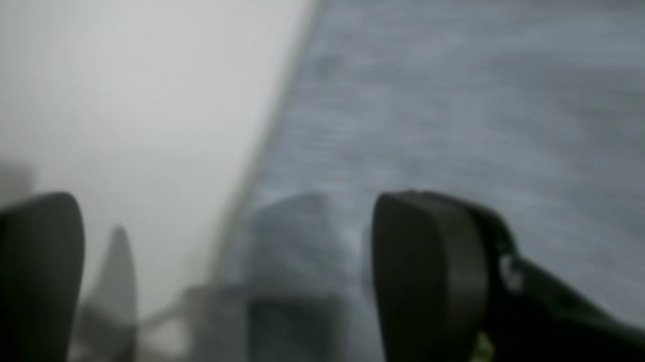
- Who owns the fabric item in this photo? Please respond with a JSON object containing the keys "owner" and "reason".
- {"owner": null, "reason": "The owner cannot be determined from the photo."}
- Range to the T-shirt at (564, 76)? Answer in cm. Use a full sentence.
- The T-shirt at (564, 76) lies at roughly 17.3 cm from the camera.
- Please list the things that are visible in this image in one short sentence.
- The image shows a grey piece of fabric, a pale surface, and the dark fingers of a gripper with their shadows.
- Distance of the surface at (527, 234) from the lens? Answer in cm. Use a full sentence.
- The surface at (527, 234) appears at a camera distance of 16.8 cm.
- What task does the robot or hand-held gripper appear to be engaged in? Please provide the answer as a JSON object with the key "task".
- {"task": "handling or folding a grey piece of fabric laid on a pale surface"}
